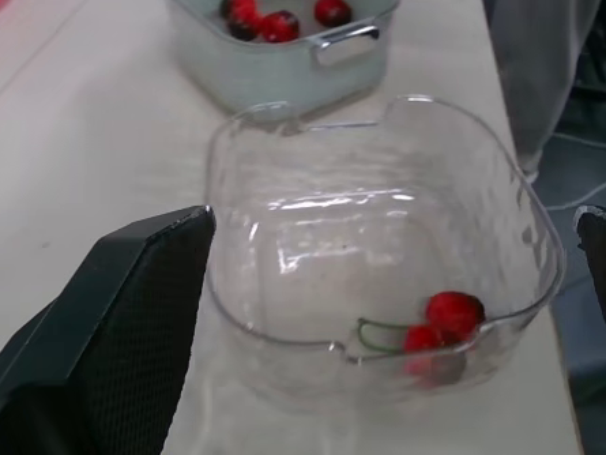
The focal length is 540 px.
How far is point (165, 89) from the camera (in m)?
0.41
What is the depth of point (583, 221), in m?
0.10
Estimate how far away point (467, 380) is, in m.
0.26
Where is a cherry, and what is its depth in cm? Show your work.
Pixel: (334, 12)
Edges: (315, 10), (352, 10)
Size in pixels = 352 - 315 = 37 px
Real size ≈ 3.1 cm
Distance = focal length · real size / size in pixels = 540 · 3.1 / 37 = 45.2 cm
